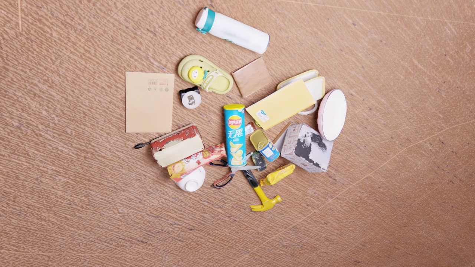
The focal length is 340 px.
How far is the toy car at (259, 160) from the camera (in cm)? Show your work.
Endpoints: (254, 151), (263, 170)
True size ≈ 8.0 cm
Size in the image = √((263 - 254)² + (170 - 151)²) = 21 px
Distance = focal length · true size / size in the image = 340 · 8.0 / 21 = 129.5 cm
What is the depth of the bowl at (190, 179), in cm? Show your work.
Endpoints: (176, 185), (203, 168)
True size ≈ 11.7 cm
Size in the image = √((203 - 176)² + (185 - 168)²) = 32 px
Distance = focal length · true size / size in the image = 340 · 11.7 / 32 = 124.3 cm
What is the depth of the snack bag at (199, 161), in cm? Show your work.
Endpoints: (169, 175), (225, 147)
True size ≈ 21.4 cm
Size in the image = √((225 - 169)² + (175 - 147)²) = 63 px
Distance = focal length · true size / size in the image = 340 · 21.4 / 63 = 115.5 cm
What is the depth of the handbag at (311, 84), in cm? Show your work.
Endpoints: (285, 79), (314, 111)
True size ≈ 15.3 cm
Size in the image = √((314 - 285)² + (111 - 79)²) = 43 px
Distance = focal length · true size / size in the image = 340 · 15.3 / 43 = 121.0 cm
